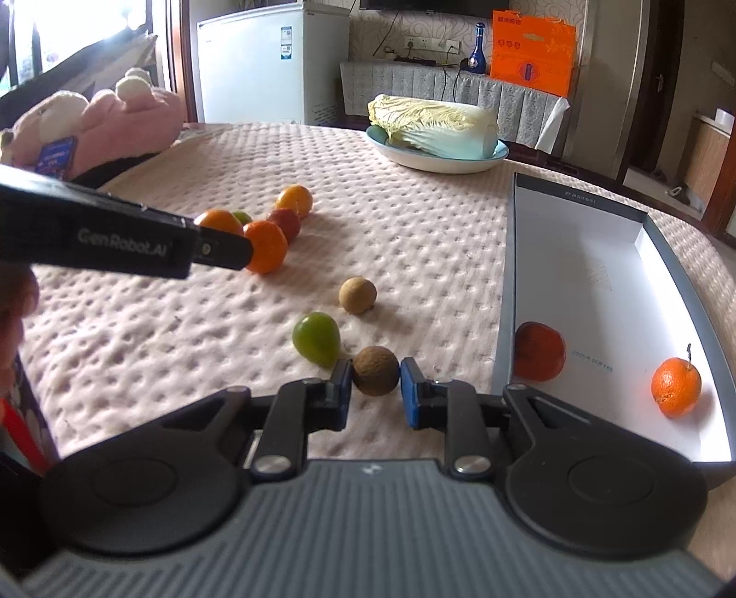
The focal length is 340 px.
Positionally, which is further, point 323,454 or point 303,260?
point 303,260

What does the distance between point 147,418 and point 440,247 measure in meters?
0.25

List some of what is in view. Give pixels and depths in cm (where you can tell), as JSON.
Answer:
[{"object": "small brown round fruit", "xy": [375, 370], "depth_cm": 13.4}, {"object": "red fruit", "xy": [539, 350], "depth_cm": 16.4}, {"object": "long grey box lid", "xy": [508, 294]}, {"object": "pear-shaped green fruit", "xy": [318, 339], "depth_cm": 17.8}, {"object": "stemmed mandarin", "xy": [675, 385]}]

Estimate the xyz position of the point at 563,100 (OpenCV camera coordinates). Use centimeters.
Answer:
(89.1, -85.0, 125.0)

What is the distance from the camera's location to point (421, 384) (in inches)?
4.03

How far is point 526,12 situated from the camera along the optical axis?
133.8 cm

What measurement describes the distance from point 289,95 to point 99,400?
1.85 metres

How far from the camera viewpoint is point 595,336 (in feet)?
0.67

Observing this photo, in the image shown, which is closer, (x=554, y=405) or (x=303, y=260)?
(x=554, y=405)

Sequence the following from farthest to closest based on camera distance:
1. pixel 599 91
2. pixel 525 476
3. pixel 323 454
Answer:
1. pixel 599 91
2. pixel 323 454
3. pixel 525 476

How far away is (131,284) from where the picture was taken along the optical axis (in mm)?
233

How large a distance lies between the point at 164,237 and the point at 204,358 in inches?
4.50

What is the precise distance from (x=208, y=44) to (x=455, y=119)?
6.647ft

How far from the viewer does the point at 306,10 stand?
4.265ft

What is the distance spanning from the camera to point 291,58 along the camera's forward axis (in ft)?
4.83

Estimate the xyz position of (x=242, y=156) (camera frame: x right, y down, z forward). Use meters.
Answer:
(-0.194, -0.187, 0.457)

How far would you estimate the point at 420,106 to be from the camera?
16.56 inches

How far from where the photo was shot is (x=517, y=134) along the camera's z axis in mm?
1483
